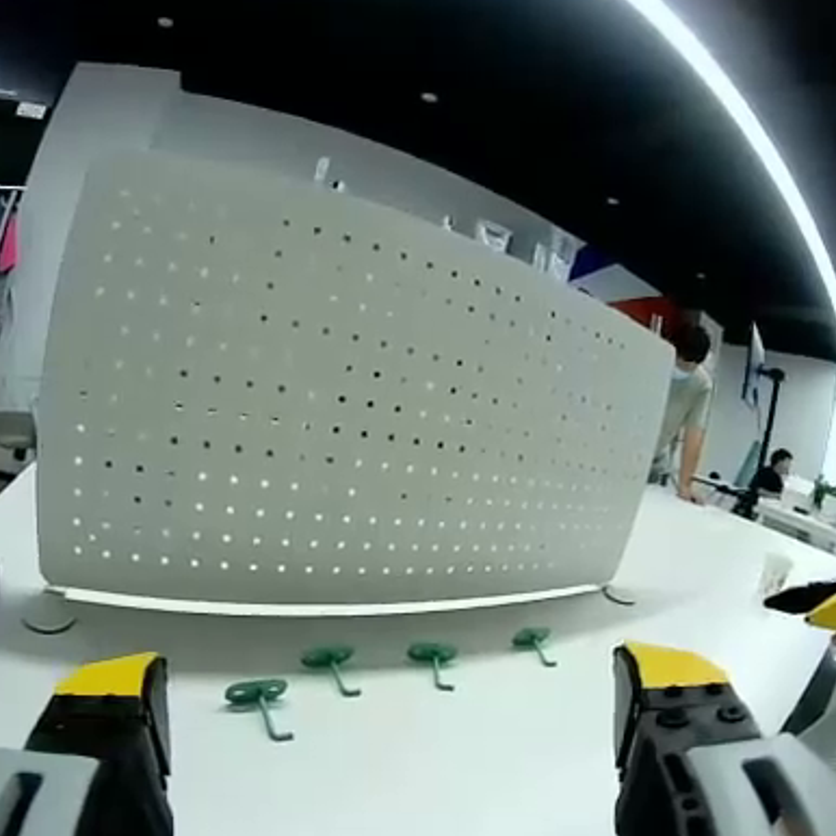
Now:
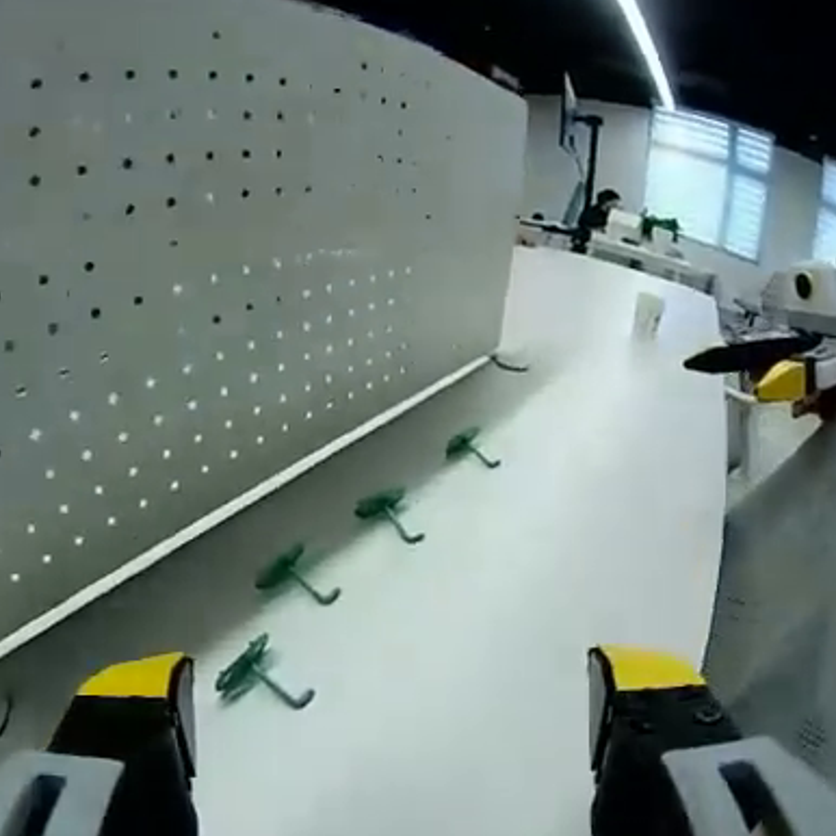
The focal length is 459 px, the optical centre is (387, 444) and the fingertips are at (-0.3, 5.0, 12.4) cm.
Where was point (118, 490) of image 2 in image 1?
[239, 547]
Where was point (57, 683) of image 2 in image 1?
[115, 636]
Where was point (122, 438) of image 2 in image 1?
[259, 513]
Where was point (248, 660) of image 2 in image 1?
[259, 691]
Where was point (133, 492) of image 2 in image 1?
[249, 555]
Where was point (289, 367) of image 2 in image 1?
[427, 525]
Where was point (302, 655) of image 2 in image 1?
[305, 715]
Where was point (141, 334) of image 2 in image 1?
[310, 451]
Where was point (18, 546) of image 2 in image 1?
[150, 538]
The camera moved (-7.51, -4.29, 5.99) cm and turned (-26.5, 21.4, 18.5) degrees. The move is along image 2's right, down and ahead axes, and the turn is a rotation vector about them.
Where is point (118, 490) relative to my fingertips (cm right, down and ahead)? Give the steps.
Same point in image 1: (239, 547)
Lens distortion: too large to triangulate
Depth by eye ≈ 25.0 cm
Right of the camera ≈ -16.8 cm
Down from the camera ≈ 2.9 cm
Offset = (right, down, depth) − fingertips = (-16.8, 2.9, 25.0) − (-0.3, 5.0, 12.4) = (-16.5, -2.1, 12.6) cm
Between the fingers? no
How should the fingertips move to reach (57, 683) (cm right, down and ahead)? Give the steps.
Same point in image 1: (115, 636)
Lens distortion: large, but it mostly cancels out here
With the camera's turn undone = (115, 636) rotated by (26.5, -21.4, -18.5) degrees = (-61, 555)
Shift in y = 555 − 683 = -128 px
Pixels from centre = 555 − 444 = 111 px
Depth = (focal length × move down − pixels from centre × move ahead) / shift = (459 × (-4.29) − 111 × 5.99) / (-128) = (-1969.11 − 664.89) / (-128) = -2634 / (-128) = 20.6 cm
Right of the camera ≈ -21.1 cm
Down from the camera ≈ 15.3 cm
Offset = (right, down, depth) − fingertips = (-21.1, 15.3, 20.6) − (-0.3, 5.0, 12.4) = (-20.8, 10.3, 8.2) cm
Between the fingers? no
